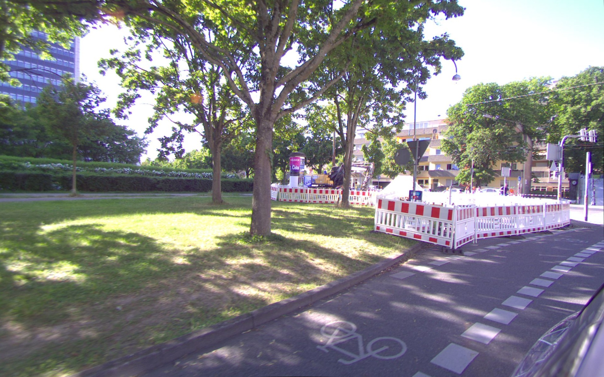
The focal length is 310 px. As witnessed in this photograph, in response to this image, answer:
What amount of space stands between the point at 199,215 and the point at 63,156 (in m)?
29.6

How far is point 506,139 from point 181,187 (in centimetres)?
4442

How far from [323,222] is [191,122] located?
46.2 ft

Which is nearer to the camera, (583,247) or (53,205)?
(583,247)

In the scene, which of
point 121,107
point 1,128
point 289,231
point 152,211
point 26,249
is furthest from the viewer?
point 1,128

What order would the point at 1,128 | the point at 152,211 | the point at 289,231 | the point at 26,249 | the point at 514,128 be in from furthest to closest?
the point at 514,128
the point at 1,128
the point at 152,211
the point at 289,231
the point at 26,249

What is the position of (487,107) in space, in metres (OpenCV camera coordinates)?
(28.31, -11.21, 46.71)

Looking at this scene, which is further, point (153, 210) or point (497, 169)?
point (497, 169)

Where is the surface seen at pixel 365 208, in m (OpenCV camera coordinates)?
(3.62, 1.20, 16.86)

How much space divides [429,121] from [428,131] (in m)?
2.59

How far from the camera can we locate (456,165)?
61.4 metres

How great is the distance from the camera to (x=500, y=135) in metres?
47.2

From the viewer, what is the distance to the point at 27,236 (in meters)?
7.15

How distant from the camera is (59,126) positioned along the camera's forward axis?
17.8 m

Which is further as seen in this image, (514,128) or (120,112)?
(514,128)

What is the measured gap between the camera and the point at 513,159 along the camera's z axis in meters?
45.6

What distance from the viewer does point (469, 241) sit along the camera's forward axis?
886 centimetres

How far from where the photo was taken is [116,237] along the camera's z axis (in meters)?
7.31

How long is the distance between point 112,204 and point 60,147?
935 inches

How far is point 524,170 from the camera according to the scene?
49488 mm

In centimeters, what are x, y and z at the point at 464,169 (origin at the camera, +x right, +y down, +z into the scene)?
(2752, -238, 5163)

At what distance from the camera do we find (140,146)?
131 feet

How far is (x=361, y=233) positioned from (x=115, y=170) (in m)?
28.5
